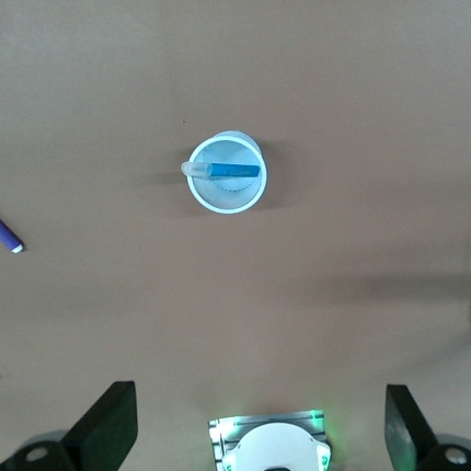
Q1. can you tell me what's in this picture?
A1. a wrist camera looks down at a plain greyish-beige surface with a white cup holding a blue, pen-like item, the end of a purple-blue item at the left edge, and dark gripper fingers with a white device at the bottom.

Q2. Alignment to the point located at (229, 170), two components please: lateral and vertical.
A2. left 6.4 centimetres; up 10.4 centimetres

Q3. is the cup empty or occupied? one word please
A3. occupied

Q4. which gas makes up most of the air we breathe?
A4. nitrogen makes up most of the air we breathe.

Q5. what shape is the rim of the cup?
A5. the rim of the cup is round.

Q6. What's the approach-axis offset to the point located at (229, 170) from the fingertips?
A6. 37.6 centimetres

